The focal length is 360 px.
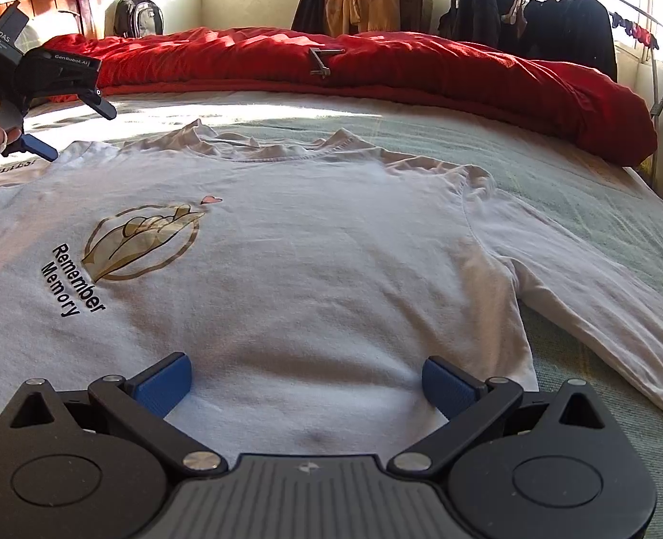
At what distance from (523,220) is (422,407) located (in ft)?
0.665

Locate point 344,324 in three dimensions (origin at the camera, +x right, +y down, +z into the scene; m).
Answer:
(0.006, 0.025, 0.161)

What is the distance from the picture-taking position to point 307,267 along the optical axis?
0.624ft

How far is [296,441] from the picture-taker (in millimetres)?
117

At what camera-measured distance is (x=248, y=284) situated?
7.03 inches

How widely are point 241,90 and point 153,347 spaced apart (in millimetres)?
652

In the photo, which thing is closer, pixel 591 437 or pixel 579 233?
pixel 591 437

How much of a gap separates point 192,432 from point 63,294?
0.120 m

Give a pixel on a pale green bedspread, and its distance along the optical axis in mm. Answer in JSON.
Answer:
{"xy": [584, 195], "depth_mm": 359}

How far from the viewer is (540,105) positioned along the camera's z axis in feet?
1.825

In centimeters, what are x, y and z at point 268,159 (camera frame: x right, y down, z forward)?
(-5.8, -10.2, 31.9)

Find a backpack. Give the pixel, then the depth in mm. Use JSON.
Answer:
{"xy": [139, 16], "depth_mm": 1268}

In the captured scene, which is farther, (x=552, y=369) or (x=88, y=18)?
(x=88, y=18)

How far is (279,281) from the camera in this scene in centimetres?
18.1

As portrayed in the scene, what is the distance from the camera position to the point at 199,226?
0.217 meters

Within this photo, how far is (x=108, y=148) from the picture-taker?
1.182 ft

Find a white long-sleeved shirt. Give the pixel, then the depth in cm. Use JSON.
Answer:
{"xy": [302, 253], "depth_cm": 19.9}

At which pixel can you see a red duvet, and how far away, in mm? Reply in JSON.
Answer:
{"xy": [417, 71], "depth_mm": 590}

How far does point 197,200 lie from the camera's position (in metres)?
0.246

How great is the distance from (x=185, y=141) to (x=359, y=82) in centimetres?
40.5
